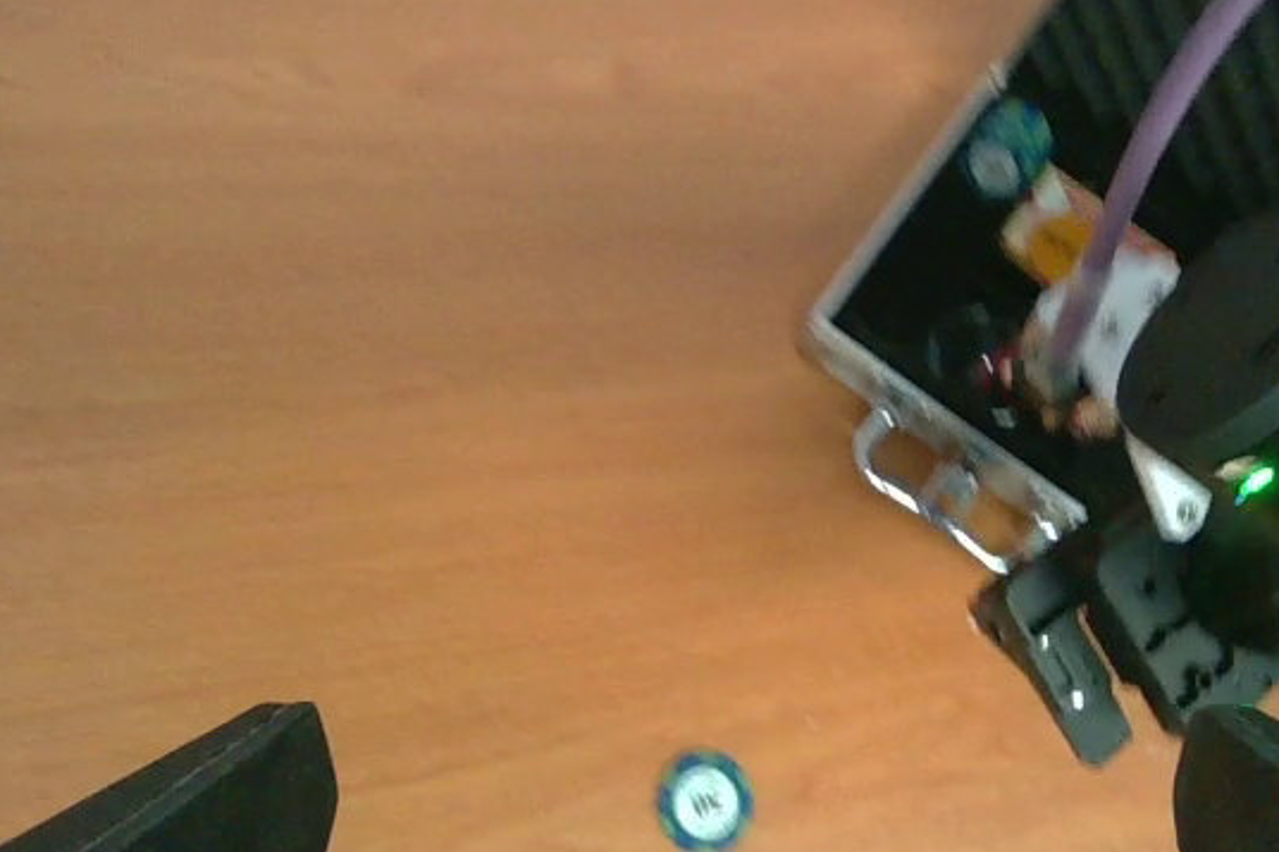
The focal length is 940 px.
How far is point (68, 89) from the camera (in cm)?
42.8
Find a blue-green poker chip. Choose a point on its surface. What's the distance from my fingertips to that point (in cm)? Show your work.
Where the fingertips would meet: at (754, 758), depth ≈ 9.5 cm
Blue-green poker chip: at (705, 793), depth ≈ 38.6 cm
Ahead = object depth - fingertip depth = 38.6 - 9.5 = 29.1 cm
Right of the fingertips ≈ -1.8 cm
Down from the fingertips ≈ 11.9 cm
Total distance = √(ahead² + right² + down²) = √(29.1² + (-1.8)² + 11.9²) = 31.5 cm
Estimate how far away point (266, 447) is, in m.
0.39
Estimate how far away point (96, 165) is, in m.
0.42
